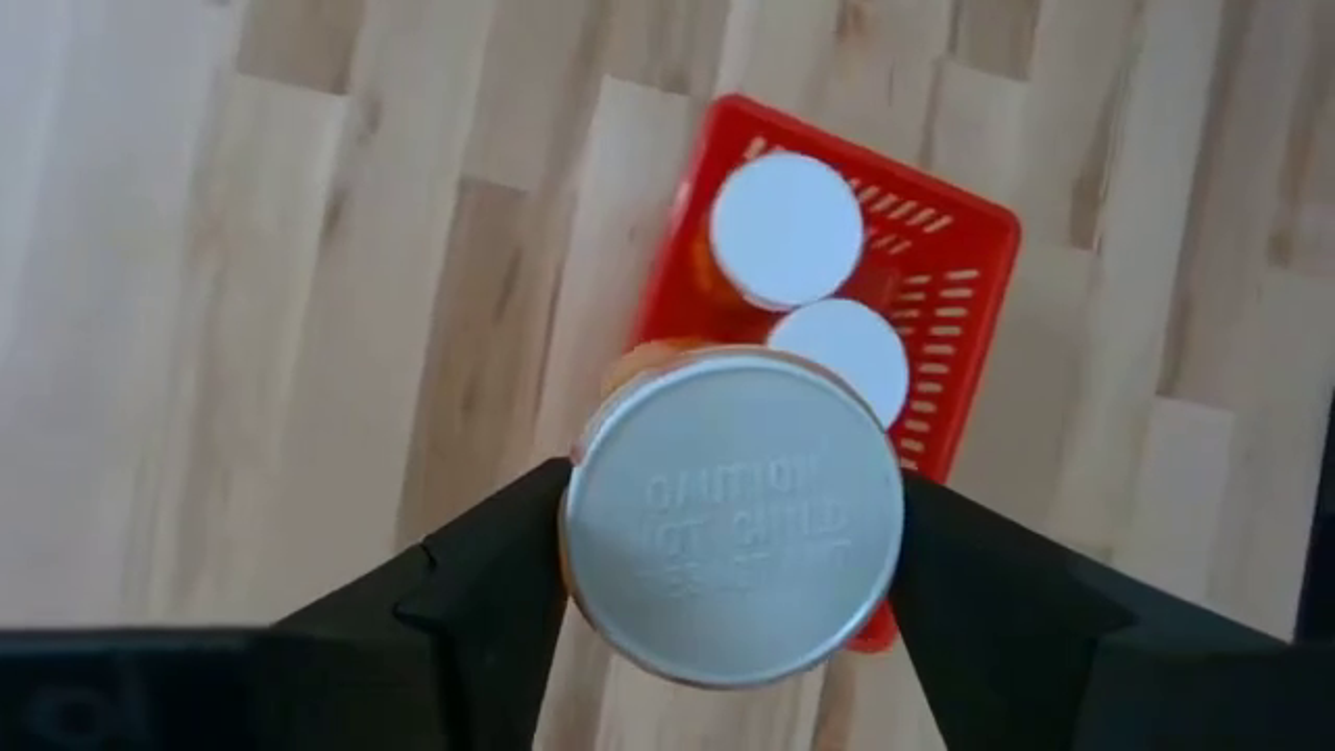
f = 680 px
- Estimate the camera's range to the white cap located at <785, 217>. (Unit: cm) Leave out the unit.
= 19.7
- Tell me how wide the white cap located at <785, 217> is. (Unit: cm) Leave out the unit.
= 4.6
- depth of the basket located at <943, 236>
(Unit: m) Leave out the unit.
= 0.231
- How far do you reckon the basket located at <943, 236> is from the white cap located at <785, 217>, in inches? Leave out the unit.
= 2.7
